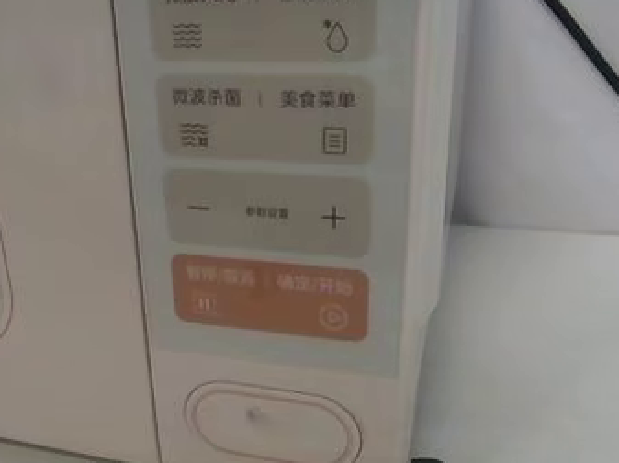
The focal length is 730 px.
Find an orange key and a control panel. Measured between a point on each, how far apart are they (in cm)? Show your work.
Orange key: pixel (267, 298), depth ≈ 20.7 cm
Control panel: pixel (267, 131), depth ≈ 18.7 cm
Offset in the image plane ≈ 4.5 cm
Depth offset = 20.7 − 18.7 = 2.0 cm
Distance = √(offset in the image plane² + depth offset²) = √(4.5² + 2.0²) = 4.9 cm
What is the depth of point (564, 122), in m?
0.42
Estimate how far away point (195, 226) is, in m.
0.20
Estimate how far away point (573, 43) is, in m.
0.40
